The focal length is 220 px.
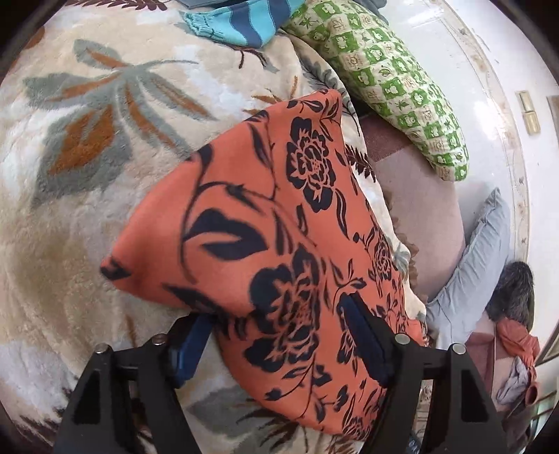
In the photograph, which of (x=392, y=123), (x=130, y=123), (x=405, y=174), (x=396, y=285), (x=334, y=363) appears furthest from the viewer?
(x=405, y=174)

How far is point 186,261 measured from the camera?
0.075m

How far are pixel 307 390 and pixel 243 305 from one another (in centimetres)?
10.3

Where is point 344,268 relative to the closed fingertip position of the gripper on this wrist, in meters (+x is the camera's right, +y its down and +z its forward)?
(0.058, -0.007, 0.050)

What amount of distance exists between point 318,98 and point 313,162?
6.7 centimetres

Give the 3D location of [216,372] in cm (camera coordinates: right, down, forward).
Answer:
(-3.8, 8.1, 10.6)

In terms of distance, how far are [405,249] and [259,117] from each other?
0.431 metres

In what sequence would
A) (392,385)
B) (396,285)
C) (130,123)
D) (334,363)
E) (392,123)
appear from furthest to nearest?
1. (392,123)
2. (396,285)
3. (334,363)
4. (130,123)
5. (392,385)

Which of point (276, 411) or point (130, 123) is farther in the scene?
point (276, 411)

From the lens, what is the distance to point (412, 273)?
1.497 ft

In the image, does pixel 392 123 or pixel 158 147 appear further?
pixel 392 123

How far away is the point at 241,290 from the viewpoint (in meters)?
0.083

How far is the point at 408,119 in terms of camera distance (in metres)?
0.323

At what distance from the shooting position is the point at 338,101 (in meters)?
0.182

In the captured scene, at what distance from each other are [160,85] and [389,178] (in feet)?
1.649

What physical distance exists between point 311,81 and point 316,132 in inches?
8.48

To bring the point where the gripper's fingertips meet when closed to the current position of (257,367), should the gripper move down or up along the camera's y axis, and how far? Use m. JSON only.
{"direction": "down", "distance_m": 0.043}

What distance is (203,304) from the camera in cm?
8.2

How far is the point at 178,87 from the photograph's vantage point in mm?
122

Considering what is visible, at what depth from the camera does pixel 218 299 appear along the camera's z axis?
3.19 inches

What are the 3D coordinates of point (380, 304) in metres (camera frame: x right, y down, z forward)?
(0.128, 0.084, 0.238)

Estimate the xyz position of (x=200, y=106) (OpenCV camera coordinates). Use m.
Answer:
(-0.061, -0.102, 0.136)

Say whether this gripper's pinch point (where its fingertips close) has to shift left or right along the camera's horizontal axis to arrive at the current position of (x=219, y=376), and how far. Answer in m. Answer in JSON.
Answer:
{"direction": "left", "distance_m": 0.036}

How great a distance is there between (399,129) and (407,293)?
0.377 metres

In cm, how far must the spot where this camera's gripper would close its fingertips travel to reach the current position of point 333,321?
6.1

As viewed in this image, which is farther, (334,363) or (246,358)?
(334,363)

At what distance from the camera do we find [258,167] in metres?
0.106
